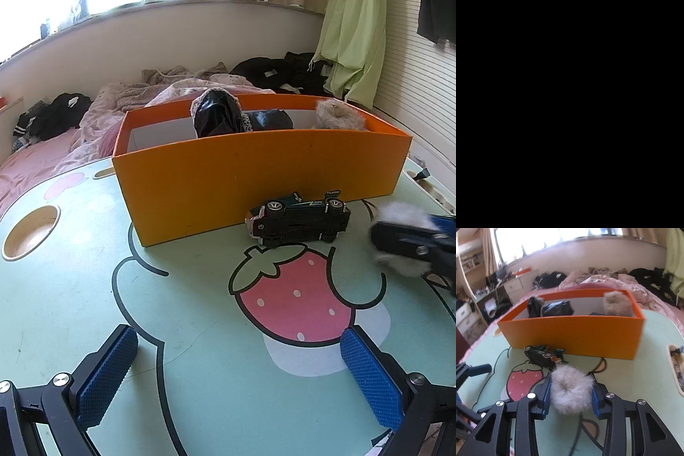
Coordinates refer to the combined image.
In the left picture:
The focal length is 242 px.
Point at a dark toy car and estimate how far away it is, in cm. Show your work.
Position in the image: (298, 222)
Edge pixels: (295, 192), (300, 243)
Span in pixels = √((300 - 295)² + (243 - 192)²) = 51 px
Physical span ≈ 3.4 cm
Distance = focal length × physical span / span in pixels = 242 × 3.4 / 51 = 16.1 cm
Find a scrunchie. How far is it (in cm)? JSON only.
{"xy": [401, 219], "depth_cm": 12.3}
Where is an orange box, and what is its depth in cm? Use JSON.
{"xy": [258, 180], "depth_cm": 14.6}
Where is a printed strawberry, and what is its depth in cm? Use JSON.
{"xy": [294, 289], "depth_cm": 13.7}
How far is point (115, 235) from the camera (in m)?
0.167
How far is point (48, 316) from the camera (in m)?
0.120
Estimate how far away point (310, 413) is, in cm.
9.1
